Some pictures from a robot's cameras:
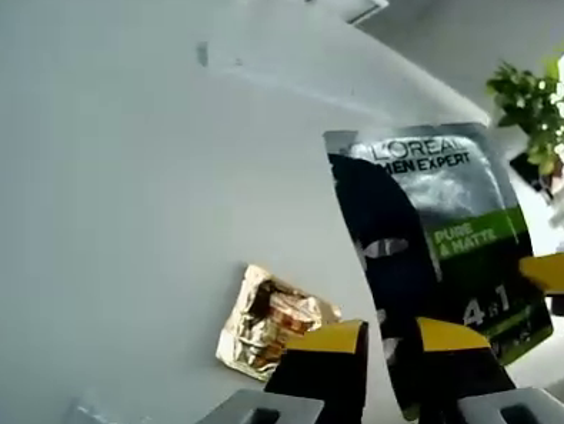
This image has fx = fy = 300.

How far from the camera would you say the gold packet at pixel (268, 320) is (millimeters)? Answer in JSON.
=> {"answer_mm": 158}
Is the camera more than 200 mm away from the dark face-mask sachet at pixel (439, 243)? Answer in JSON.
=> {"answer": false}
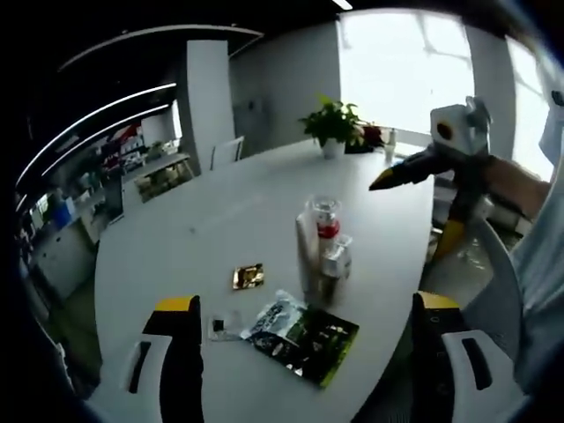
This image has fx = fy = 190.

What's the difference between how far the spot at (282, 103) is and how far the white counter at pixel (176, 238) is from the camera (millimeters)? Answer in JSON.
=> {"answer_mm": 1989}
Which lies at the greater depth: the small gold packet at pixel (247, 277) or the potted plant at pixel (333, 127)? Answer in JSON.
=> {"answer": "potted plant"}
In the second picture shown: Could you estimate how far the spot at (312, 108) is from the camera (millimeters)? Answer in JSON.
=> {"answer_mm": 2310}
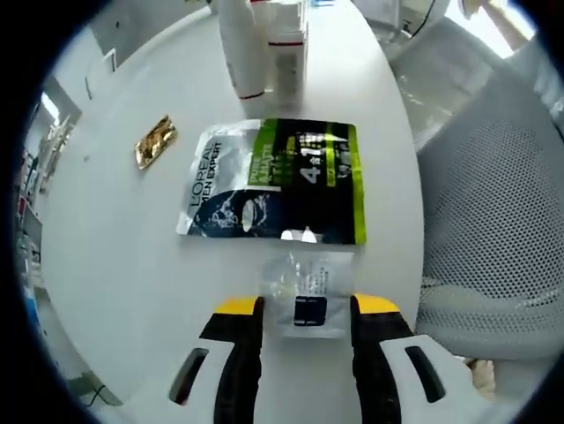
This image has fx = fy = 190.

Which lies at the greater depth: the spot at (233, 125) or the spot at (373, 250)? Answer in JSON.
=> {"answer": "spot at (233, 125)"}
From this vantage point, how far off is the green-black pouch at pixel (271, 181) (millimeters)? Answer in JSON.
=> {"answer_mm": 147}
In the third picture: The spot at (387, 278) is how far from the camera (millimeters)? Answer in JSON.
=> {"answer_mm": 133}
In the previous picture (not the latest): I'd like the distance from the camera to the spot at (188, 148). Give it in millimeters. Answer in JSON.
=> {"answer_mm": 2363}
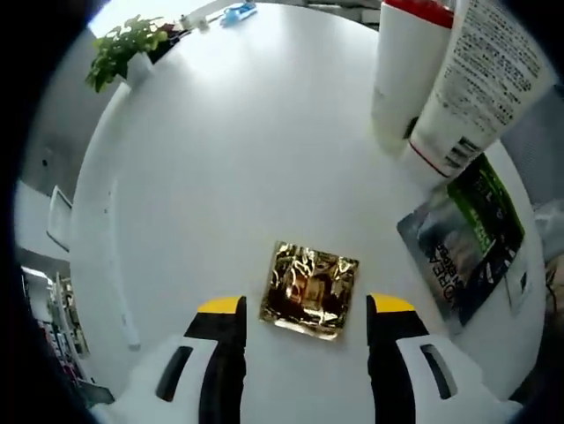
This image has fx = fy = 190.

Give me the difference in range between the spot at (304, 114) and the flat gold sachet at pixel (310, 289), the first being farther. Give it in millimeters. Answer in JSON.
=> {"answer_mm": 37}
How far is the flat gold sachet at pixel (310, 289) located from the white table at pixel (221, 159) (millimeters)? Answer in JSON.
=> {"answer_mm": 144}
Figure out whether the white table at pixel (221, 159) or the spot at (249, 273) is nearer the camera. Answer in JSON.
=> {"answer": "spot at (249, 273)"}
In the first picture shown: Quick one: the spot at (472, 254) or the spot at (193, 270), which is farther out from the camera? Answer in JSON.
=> {"answer": "spot at (193, 270)"}
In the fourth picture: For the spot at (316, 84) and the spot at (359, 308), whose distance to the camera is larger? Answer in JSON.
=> {"answer": "spot at (316, 84)"}
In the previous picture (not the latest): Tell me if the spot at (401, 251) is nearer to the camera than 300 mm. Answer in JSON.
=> {"answer": true}
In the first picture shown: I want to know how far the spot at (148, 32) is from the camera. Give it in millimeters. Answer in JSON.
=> {"answer_mm": 275}
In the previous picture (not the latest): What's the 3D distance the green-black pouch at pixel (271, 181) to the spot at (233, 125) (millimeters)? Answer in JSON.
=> {"answer_mm": 81}
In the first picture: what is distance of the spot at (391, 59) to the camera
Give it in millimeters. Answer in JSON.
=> {"answer_mm": 843}
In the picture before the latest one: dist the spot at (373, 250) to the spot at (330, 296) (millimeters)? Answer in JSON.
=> {"answer_mm": 50}
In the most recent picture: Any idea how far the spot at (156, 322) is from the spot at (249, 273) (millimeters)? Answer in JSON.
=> {"answer_mm": 146}
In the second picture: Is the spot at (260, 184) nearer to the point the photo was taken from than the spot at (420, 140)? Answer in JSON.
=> {"answer": true}
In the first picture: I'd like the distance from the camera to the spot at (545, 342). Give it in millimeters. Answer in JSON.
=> {"answer_mm": 252}
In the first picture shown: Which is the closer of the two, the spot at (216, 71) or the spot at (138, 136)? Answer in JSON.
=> {"answer": "spot at (138, 136)"}
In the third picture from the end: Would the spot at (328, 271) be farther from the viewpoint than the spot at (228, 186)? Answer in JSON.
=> {"answer": false}
